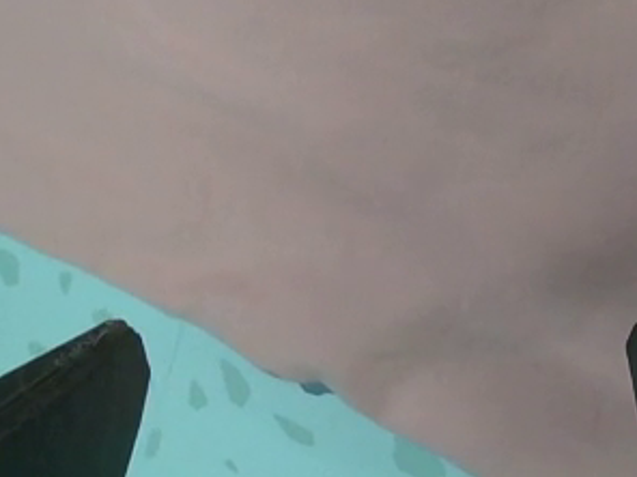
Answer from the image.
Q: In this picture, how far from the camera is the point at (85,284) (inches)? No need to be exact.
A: 11
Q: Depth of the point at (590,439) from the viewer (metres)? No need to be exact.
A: 0.22
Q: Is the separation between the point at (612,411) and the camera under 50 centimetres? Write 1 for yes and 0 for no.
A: 1
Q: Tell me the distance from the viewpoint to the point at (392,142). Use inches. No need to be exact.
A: 9
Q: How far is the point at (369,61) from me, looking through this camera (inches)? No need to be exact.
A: 9
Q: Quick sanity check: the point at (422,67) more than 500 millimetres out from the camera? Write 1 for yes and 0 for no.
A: 0
